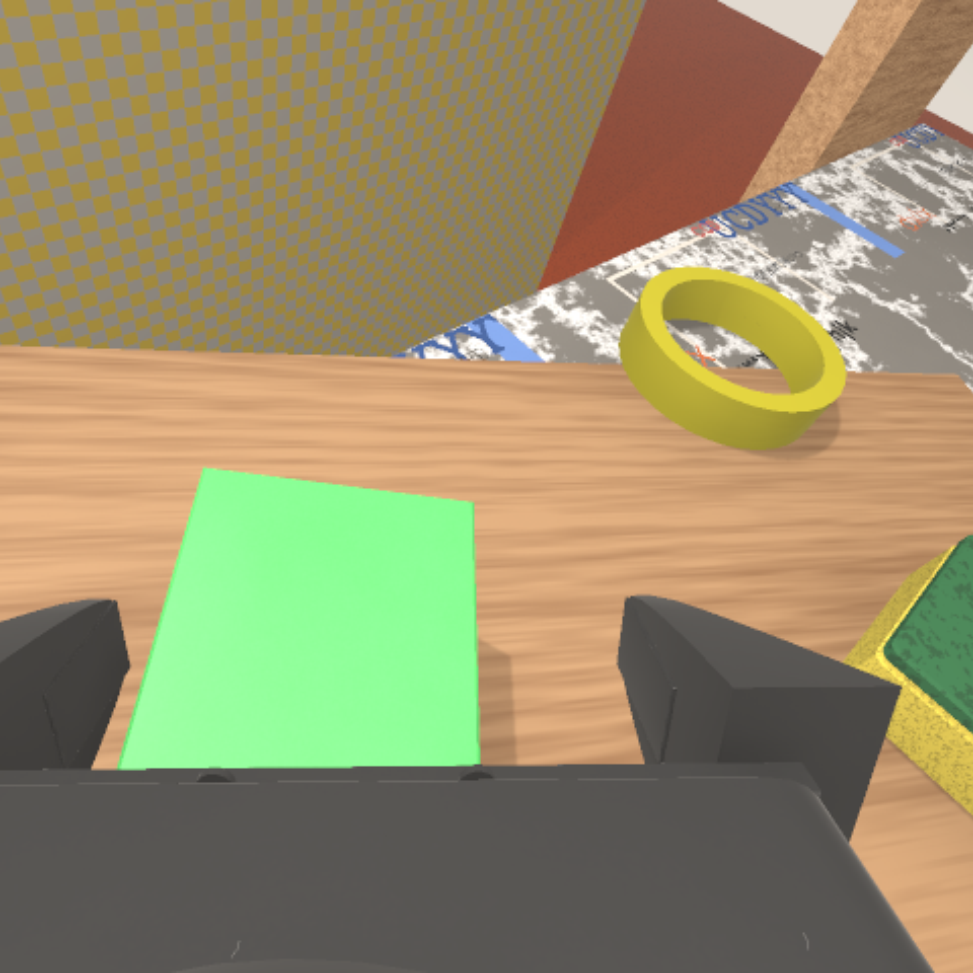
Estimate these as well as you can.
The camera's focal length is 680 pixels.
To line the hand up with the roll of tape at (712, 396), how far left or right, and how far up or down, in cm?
Right by 12.8 centimeters / up by 0.7 centimeters.
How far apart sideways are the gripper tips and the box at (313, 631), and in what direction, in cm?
Left by 1.3 centimeters.
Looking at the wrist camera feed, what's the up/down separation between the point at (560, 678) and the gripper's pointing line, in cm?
Down by 5.6 centimeters.
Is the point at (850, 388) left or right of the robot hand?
Right.
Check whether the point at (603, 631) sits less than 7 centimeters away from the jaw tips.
No.
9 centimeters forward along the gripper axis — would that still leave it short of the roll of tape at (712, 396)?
Yes.
